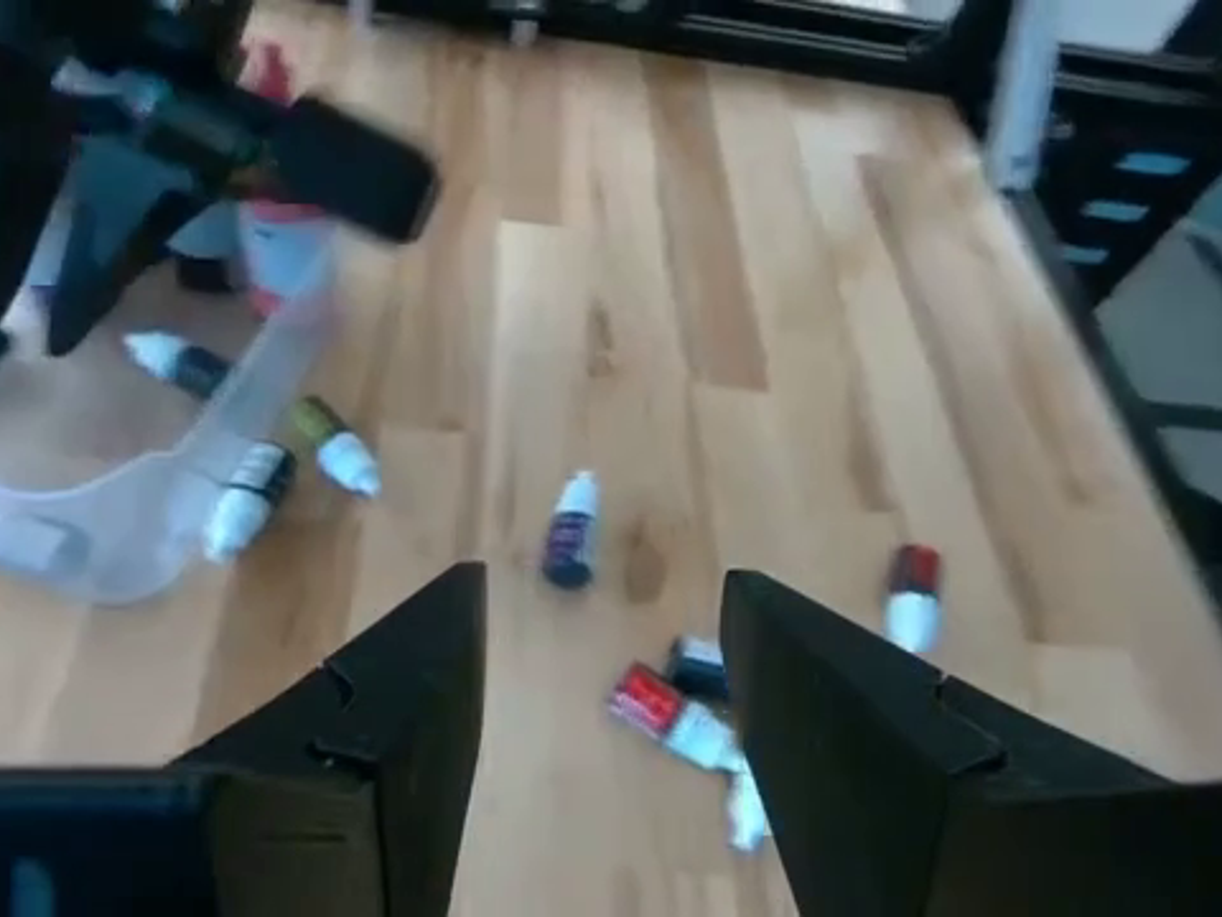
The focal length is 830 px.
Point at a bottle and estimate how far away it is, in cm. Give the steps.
Location: (571, 538)
Endpoints: (565, 587), (575, 476)
Apparent size = sqrt((575 - 565)^2 + (587 - 476)^2) = 111 px
Physical size: about 4.7 cm
Distance = focal length * physical size / apparent size = 830 * 4.7 / 111 = 35.1 cm
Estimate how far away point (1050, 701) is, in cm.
33.0
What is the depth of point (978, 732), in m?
0.065
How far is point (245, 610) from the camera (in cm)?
30.6
